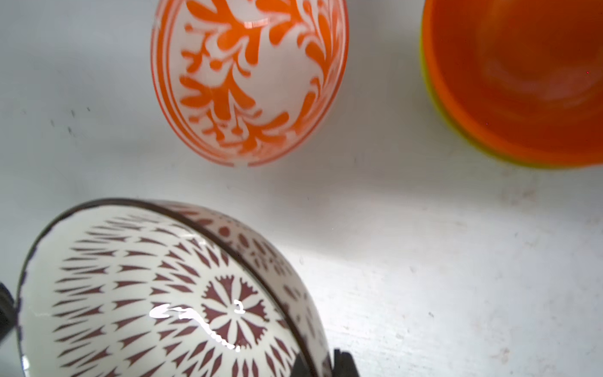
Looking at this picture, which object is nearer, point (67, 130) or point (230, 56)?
point (230, 56)

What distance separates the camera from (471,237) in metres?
0.172

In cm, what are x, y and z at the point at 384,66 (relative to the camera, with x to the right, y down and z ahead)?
(5.3, -7.2, 18.4)

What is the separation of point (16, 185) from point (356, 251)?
0.331 metres

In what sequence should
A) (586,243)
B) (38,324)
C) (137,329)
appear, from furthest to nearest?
(586,243), (137,329), (38,324)

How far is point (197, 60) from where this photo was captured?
0.596ft

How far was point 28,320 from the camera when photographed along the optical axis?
0.106 m

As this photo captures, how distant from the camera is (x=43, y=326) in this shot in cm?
10.9

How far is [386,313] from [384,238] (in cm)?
4.8

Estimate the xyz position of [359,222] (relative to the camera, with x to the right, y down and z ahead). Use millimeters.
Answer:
(40, 22, 193)

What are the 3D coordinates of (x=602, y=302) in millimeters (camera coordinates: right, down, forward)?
(172, 61, 152)

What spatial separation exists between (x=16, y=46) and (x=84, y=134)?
0.109 metres

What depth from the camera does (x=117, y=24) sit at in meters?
0.251

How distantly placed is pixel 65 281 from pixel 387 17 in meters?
0.205

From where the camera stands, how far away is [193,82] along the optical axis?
18.0 centimetres

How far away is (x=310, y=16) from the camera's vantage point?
0.580ft

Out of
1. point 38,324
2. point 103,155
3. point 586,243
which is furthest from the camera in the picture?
point 103,155

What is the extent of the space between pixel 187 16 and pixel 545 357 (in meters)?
0.284

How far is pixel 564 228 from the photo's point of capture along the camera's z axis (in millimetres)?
157

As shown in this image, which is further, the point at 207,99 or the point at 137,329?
the point at 207,99

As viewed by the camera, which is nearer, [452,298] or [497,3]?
[497,3]

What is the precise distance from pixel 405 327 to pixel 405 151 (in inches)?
4.30

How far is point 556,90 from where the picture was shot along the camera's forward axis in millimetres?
144
